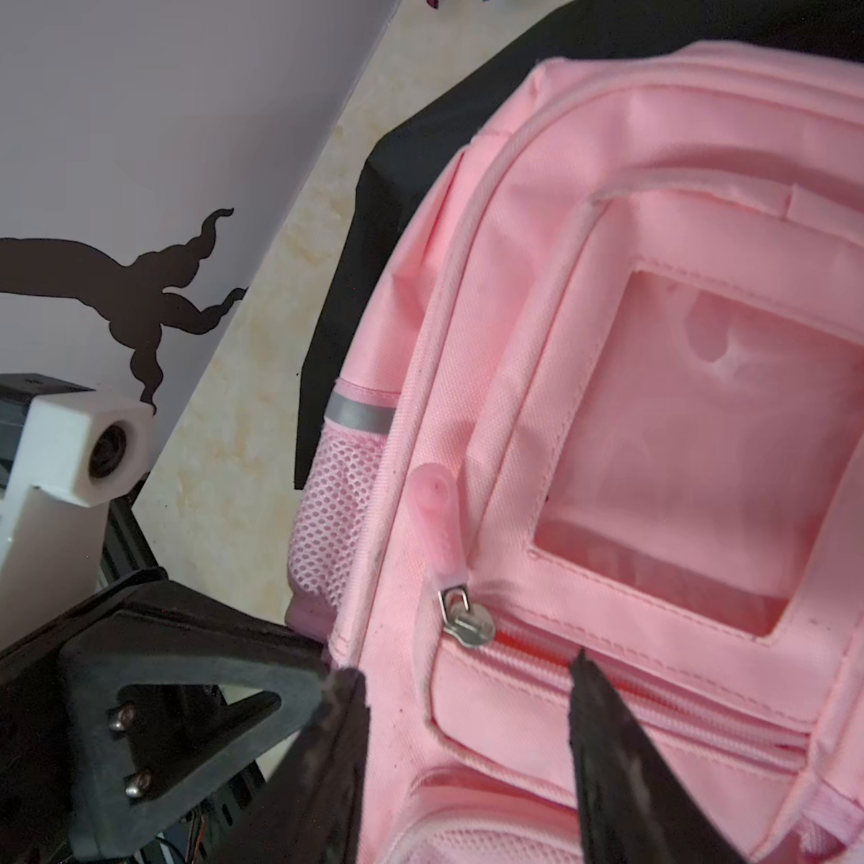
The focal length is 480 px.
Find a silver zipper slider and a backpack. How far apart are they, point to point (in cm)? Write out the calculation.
Silver zipper slider: pixel (469, 625), depth ≈ 14.5 cm
Backpack: pixel (748, 424), depth ≈ 13.9 cm
Offset across the image ≈ 9.8 cm
Depth offset = 14.5 - 13.9 = 0.6 cm
Distance = sqrt(offset across the image^2 + depth offset^2) = sqrt(9.8^2 + 0.6^2) = 9.8 cm
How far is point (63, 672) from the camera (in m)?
0.15
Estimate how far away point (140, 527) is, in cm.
53.9
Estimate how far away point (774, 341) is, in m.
0.13
